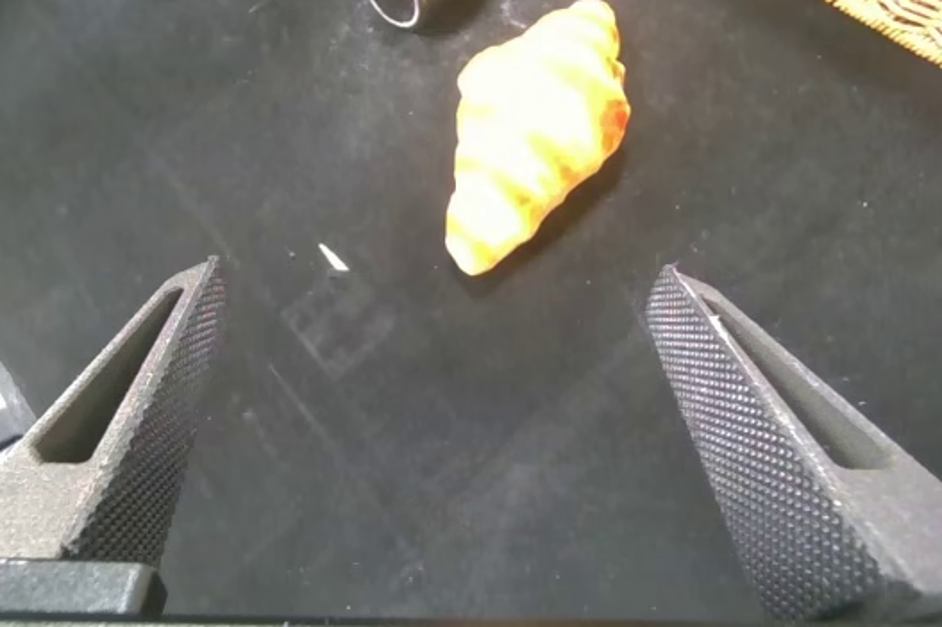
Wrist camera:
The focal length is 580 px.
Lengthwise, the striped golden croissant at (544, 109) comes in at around 12 cm.
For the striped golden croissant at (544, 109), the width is 8 cm.
